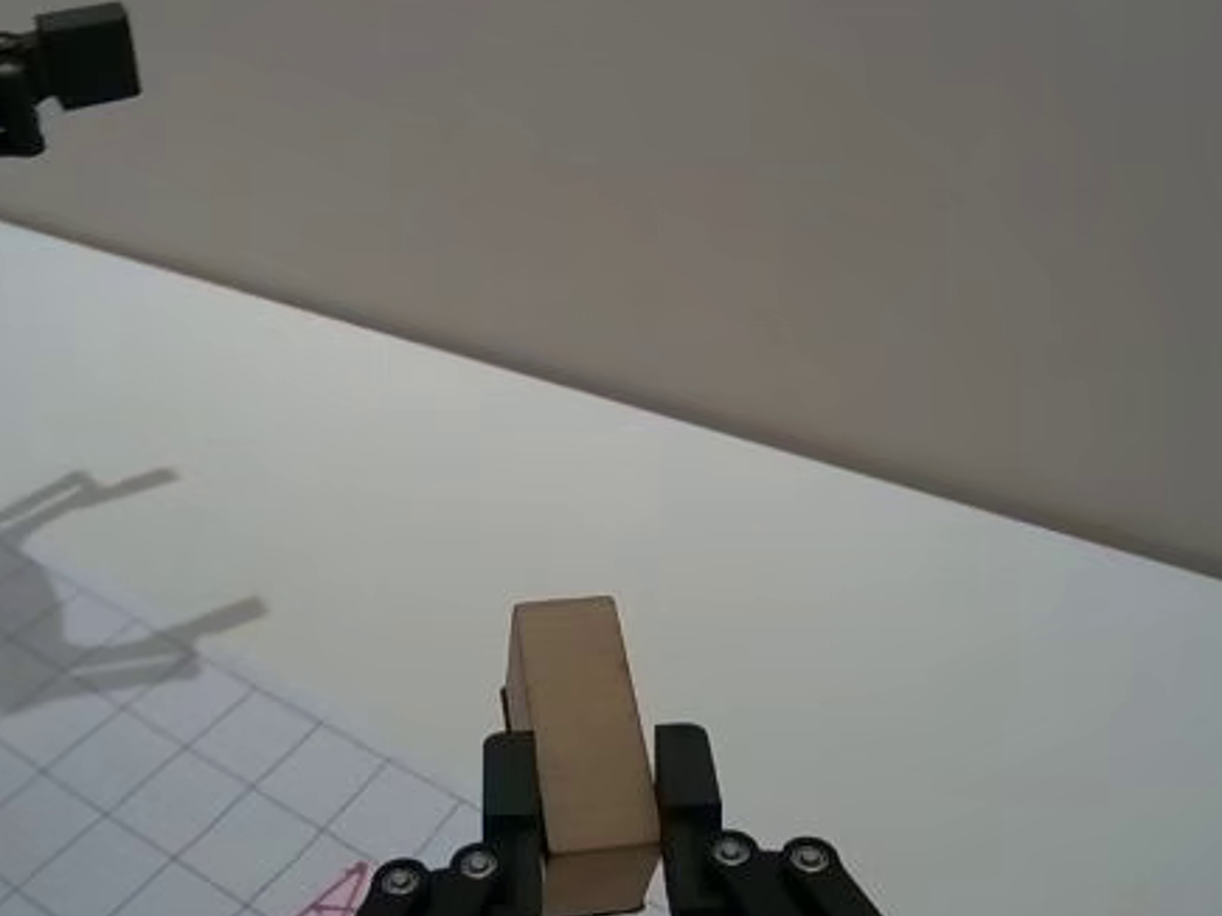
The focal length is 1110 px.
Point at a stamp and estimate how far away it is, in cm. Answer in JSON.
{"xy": [580, 760], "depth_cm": 16.6}
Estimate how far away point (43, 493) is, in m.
0.399
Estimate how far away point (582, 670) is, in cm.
17.5
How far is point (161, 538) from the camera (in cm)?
38.3
